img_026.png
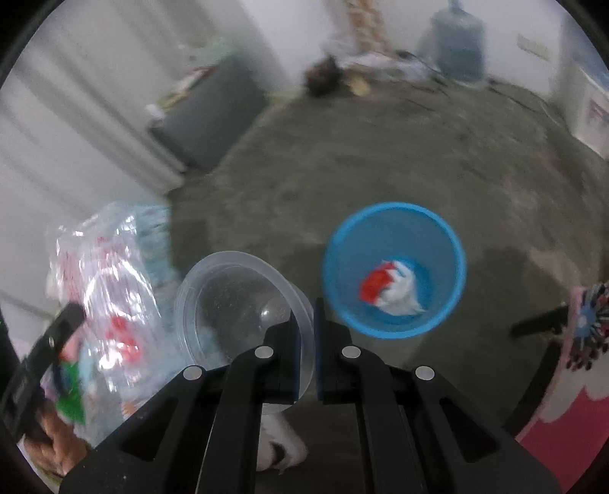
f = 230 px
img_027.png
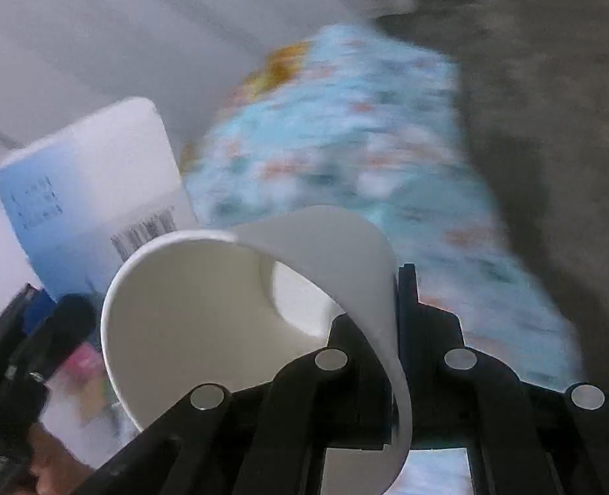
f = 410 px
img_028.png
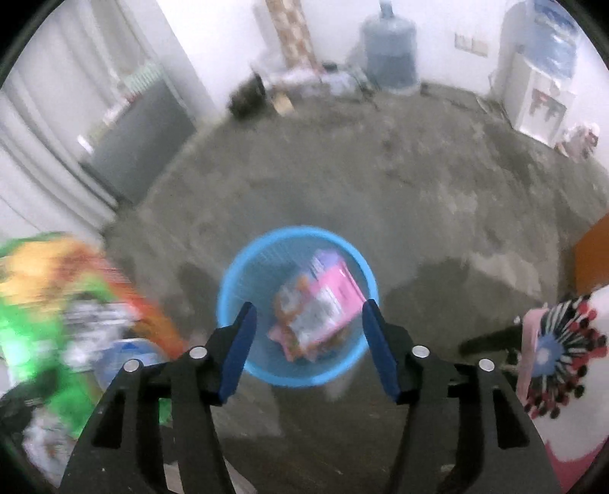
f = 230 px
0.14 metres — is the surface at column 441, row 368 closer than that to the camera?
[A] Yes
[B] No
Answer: [A] Yes
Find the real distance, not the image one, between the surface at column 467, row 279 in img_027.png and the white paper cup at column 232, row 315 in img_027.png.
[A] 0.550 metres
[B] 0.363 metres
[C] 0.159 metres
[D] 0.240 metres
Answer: [C] 0.159 metres
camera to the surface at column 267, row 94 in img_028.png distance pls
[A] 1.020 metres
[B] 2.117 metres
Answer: [A] 1.020 metres
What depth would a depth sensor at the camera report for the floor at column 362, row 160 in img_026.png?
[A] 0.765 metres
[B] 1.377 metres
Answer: [A] 0.765 metres
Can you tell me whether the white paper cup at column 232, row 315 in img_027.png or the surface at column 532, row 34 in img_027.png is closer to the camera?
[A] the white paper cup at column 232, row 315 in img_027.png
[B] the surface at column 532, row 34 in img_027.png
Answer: [A] the white paper cup at column 232, row 315 in img_027.png
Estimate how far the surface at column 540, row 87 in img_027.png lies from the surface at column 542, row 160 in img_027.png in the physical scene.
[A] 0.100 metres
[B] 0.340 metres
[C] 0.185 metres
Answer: [C] 0.185 metres
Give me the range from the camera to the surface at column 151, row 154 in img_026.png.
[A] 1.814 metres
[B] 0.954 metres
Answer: [B] 0.954 metres
